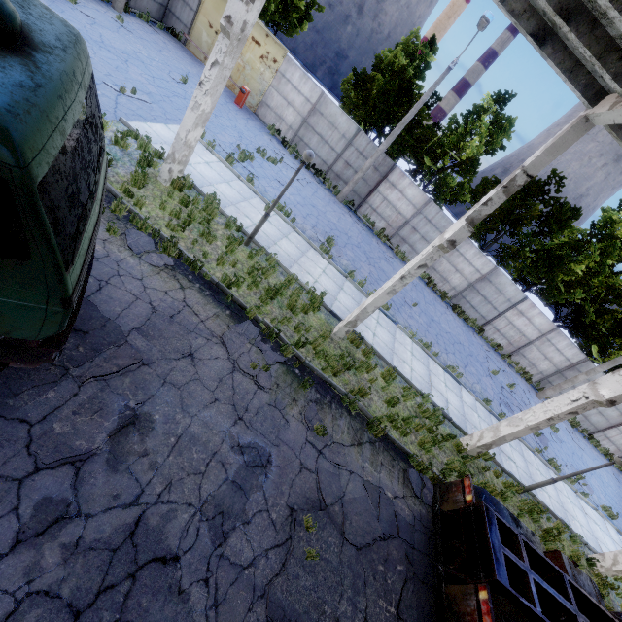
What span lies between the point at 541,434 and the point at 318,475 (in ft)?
52.8

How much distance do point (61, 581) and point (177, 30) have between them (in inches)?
1037

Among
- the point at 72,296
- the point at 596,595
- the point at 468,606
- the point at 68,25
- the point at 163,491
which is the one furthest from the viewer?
the point at 596,595

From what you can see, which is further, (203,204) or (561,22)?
(203,204)

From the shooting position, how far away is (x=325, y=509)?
6000mm

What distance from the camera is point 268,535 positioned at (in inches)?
200

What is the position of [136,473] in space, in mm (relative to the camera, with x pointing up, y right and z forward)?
(-2339, -2507, 4469)

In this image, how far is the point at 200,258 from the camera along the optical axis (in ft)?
26.9

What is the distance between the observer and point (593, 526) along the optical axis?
1374 centimetres

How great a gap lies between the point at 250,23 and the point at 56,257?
7.60 meters

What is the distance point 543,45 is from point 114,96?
39.7 feet

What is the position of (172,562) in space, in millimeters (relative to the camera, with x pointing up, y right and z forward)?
(-3332, -1837, 4125)

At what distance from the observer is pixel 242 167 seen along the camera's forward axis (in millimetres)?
13586

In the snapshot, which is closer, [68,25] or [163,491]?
[68,25]

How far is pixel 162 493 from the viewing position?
14.8 feet

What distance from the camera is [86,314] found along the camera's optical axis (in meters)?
5.34

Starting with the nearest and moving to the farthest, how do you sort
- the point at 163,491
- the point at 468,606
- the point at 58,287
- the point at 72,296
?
the point at 58,287 → the point at 72,296 → the point at 163,491 → the point at 468,606

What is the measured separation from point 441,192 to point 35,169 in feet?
75.7

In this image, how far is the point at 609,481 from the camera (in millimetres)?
19828

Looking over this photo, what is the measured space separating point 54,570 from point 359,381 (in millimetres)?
7286

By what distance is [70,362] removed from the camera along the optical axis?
4.79 meters

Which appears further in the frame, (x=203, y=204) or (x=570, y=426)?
(x=570, y=426)

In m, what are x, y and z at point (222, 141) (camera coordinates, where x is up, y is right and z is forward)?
(7.60, -3.99, 13.95)
